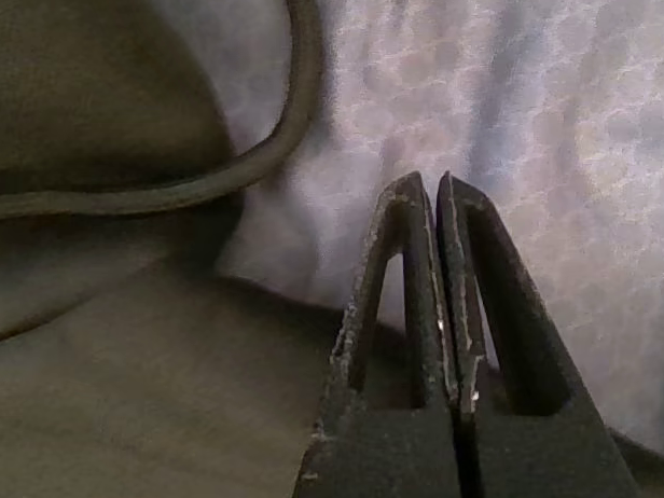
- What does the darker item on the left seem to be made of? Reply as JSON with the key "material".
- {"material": "fabric"}
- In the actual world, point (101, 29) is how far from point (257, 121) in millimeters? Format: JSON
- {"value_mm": 36}
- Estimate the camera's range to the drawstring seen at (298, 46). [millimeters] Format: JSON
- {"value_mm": 134}
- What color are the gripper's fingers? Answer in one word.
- Black
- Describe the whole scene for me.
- A gripper with two tapered fingers, held close together, points into the view from the bottom. Behind it is a pale, patterned cloth, with a dark brownish-olive piece of material covering the left and lower part of the view. A cord curves across the upper left.
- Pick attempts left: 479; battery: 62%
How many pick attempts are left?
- There are 479 pick attempts left.
